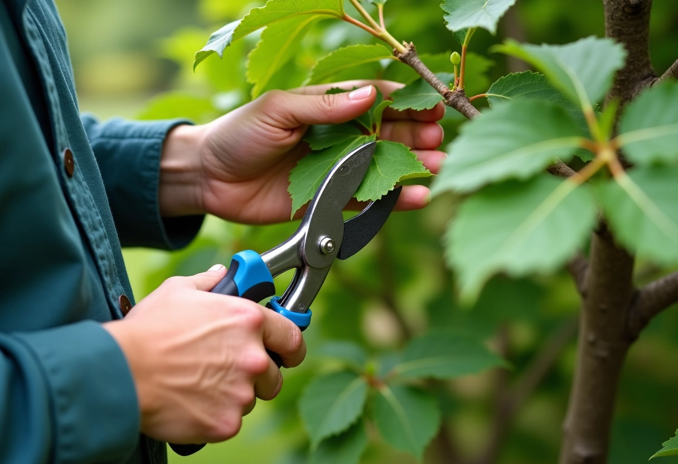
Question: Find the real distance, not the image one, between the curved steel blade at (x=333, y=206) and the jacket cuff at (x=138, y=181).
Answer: 7.1 in

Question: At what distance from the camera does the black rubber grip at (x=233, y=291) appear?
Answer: 19.2 in

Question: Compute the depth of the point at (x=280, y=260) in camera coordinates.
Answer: 20.1 in

